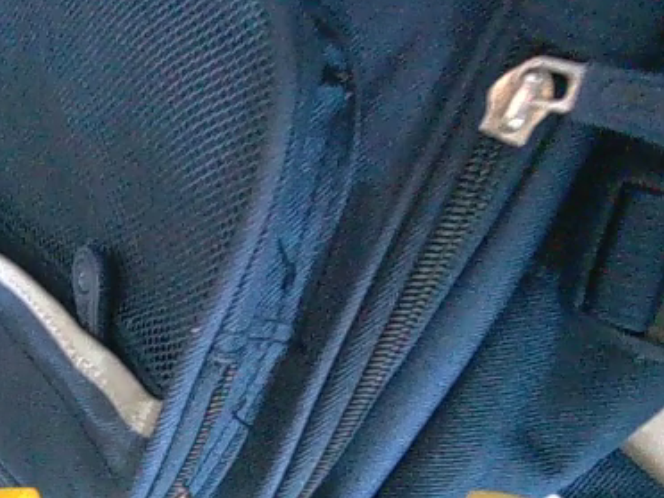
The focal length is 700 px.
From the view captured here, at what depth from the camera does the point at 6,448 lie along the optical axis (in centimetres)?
19.6

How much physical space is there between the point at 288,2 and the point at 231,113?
0.02m

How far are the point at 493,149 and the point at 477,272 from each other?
0.080ft

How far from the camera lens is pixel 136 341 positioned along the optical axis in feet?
0.51

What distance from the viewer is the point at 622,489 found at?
18.8 centimetres

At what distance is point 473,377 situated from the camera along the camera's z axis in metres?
0.15

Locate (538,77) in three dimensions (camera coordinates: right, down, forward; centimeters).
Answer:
(3.4, -2.9, 12.5)

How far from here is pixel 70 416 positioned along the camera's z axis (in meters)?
0.18

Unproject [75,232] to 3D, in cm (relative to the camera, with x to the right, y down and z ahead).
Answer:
(-6.9, -0.4, 18.3)

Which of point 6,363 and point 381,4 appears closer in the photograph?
point 381,4

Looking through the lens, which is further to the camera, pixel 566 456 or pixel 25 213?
pixel 25 213

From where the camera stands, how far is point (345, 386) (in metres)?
0.15

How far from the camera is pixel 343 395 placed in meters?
0.15

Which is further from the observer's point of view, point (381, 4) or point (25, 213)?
point (25, 213)

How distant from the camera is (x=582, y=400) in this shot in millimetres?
148

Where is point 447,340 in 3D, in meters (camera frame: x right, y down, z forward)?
(0.023, 0.019, 0.145)

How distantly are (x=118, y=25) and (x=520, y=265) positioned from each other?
102 millimetres

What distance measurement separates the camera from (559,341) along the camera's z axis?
149mm

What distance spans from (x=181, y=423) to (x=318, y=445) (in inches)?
1.18

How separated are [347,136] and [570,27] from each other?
1.76 inches

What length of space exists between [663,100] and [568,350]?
52 millimetres
